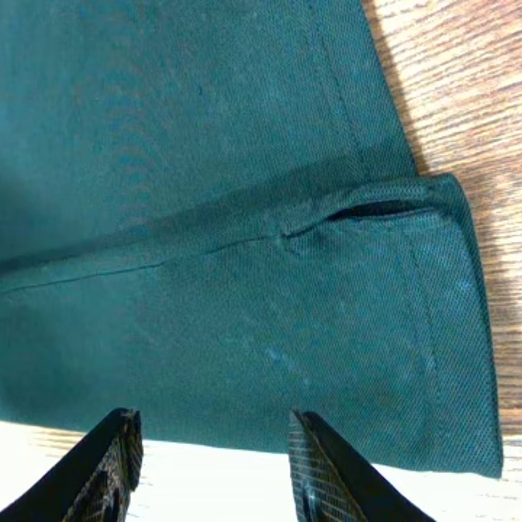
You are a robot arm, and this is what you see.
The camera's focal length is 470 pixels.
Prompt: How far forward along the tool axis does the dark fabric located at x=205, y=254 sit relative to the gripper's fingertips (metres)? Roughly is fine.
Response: 0.11 metres forward.

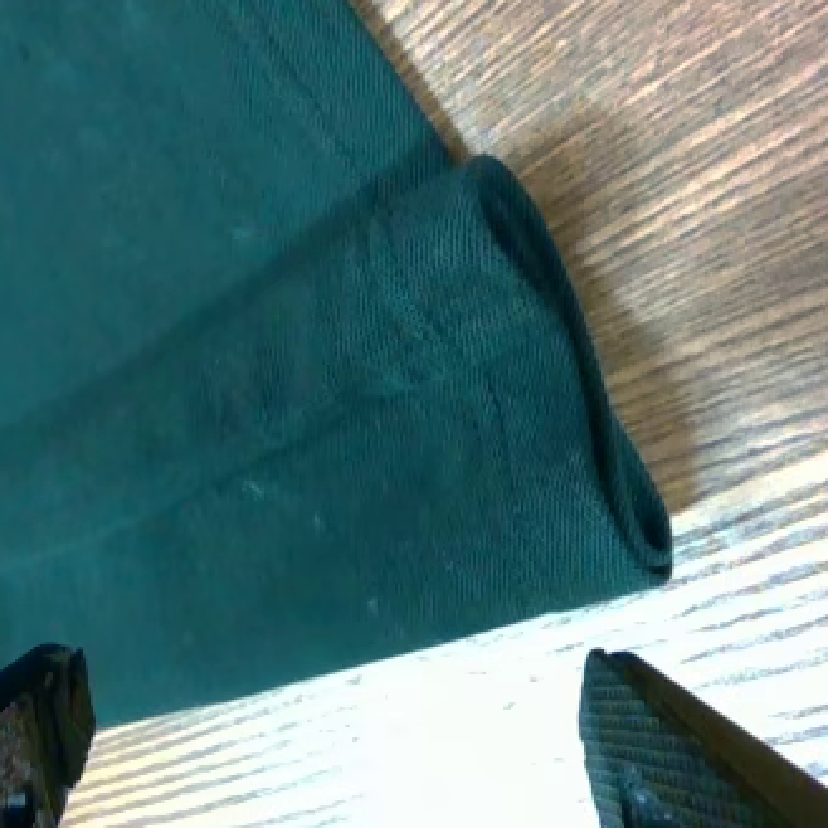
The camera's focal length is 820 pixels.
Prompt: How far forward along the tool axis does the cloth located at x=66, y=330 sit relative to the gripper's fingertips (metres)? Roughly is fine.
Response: 0.11 metres forward.

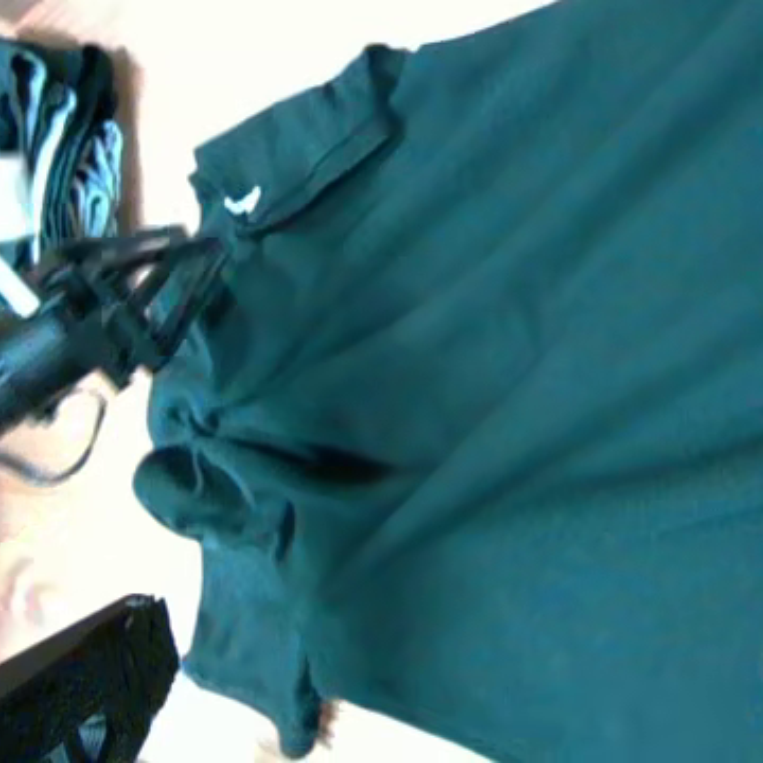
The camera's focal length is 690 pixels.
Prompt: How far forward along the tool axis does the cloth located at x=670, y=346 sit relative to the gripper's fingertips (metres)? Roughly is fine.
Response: 0.21 metres forward.

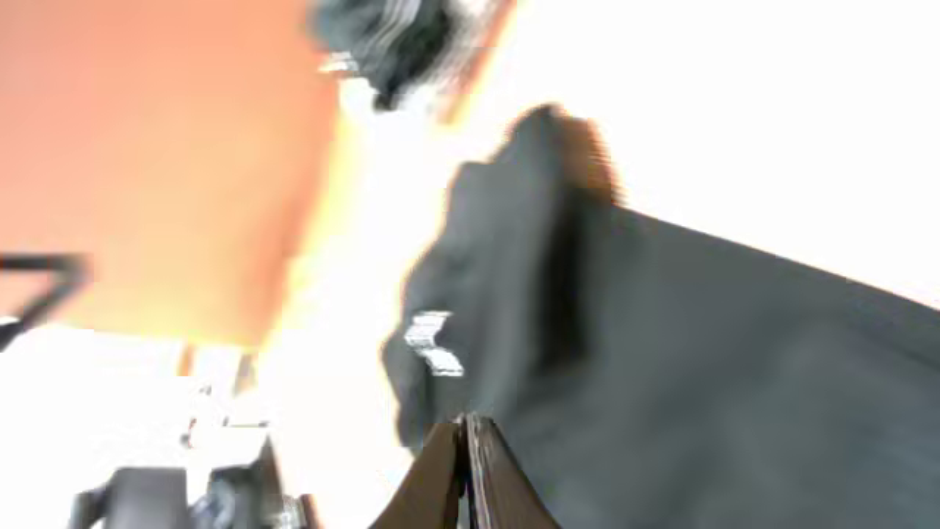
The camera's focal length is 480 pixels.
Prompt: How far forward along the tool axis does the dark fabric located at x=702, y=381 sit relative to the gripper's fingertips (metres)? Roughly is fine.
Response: 0.06 metres forward.

